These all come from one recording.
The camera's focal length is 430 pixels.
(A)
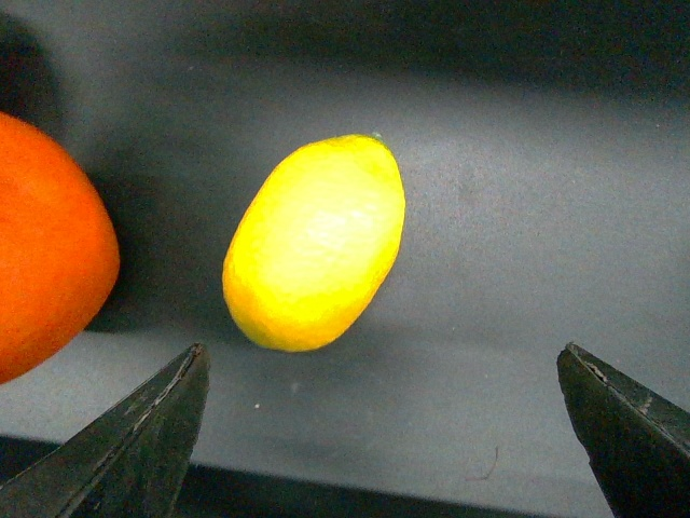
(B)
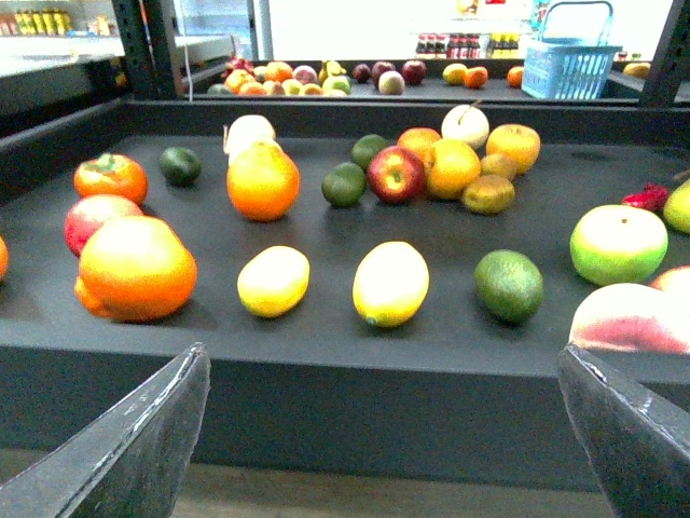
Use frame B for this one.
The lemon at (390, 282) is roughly 7.0 cm across.
